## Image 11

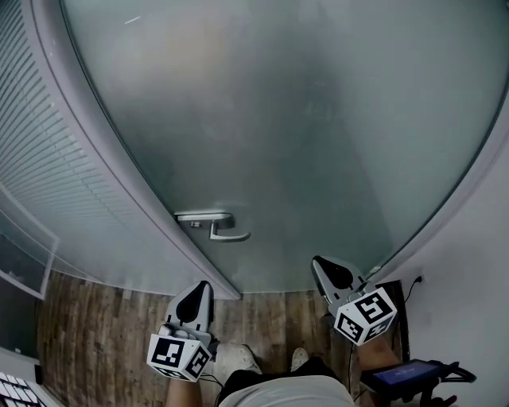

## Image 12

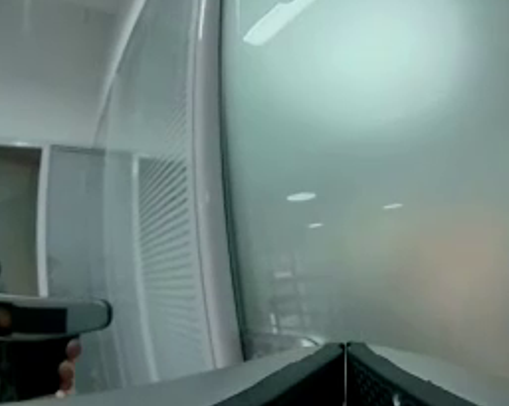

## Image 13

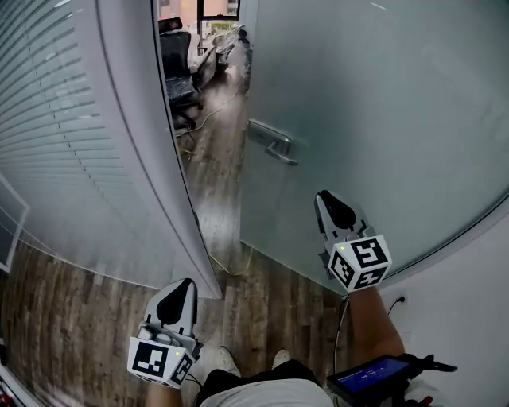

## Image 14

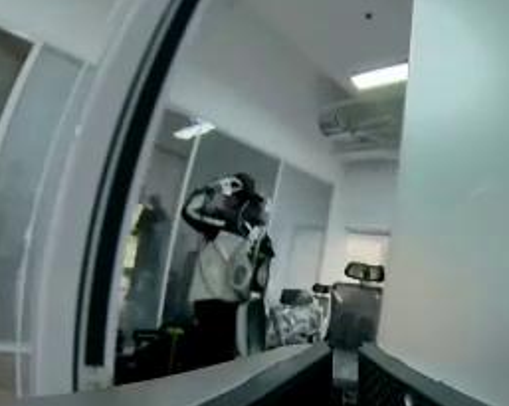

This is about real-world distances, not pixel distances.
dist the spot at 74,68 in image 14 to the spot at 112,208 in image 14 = 2494 mm.
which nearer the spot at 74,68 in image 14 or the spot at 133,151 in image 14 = The spot at 133,151 in image 14.
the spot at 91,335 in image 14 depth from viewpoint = 279 mm.
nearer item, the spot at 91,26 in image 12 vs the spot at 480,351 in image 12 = The spot at 480,351 in image 12.
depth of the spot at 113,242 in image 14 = 298 mm.
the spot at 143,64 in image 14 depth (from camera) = 319 mm.
